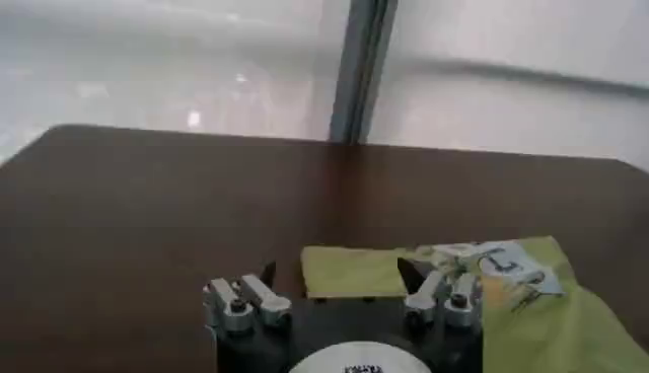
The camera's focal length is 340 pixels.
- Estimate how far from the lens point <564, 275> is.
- ~33.8 centimetres
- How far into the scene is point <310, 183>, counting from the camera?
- ~48.2 centimetres
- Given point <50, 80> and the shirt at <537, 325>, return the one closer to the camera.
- the shirt at <537, 325>
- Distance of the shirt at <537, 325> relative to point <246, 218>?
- ~30.5 centimetres
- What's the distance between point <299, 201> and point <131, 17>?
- ~49.0 centimetres
